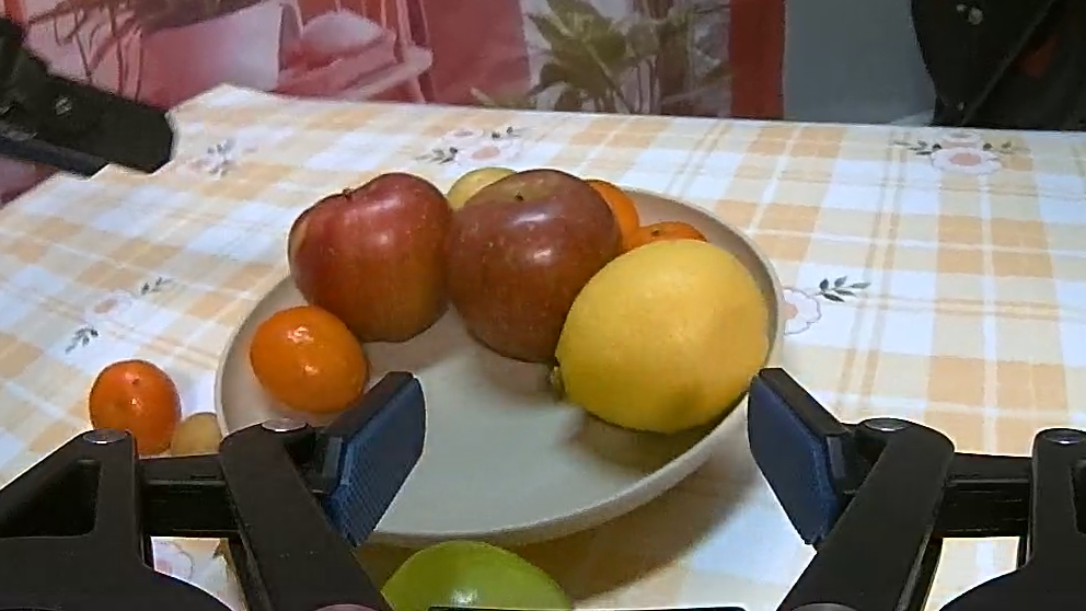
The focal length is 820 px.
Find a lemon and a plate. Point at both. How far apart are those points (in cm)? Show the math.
Lemon: pixel (666, 333), depth ≈ 22.2 cm
Plate: pixel (516, 481), depth ≈ 23.5 cm
Offset in the image plane ≈ 6.4 cm
Depth offset = 23.5 - 22.2 = 1.3 cm
Total distance = sqrt(offset in the image plane^2 + depth offset^2) = sqrt(6.4^2 + 1.3^2) = 6.5 cm
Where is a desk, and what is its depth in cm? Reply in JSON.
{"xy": [1063, 360], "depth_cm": 24.5}
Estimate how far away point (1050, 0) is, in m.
1.077
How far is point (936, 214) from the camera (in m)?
0.348
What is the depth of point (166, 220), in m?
0.448
